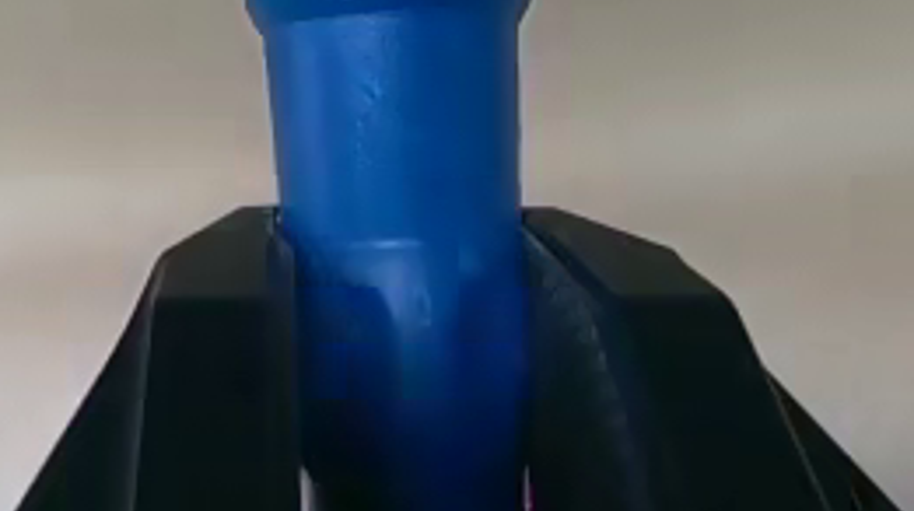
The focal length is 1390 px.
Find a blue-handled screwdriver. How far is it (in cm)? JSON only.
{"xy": [386, 155], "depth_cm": 8.8}
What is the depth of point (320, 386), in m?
0.089
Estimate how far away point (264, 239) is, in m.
0.092
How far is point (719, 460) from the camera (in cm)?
6.8
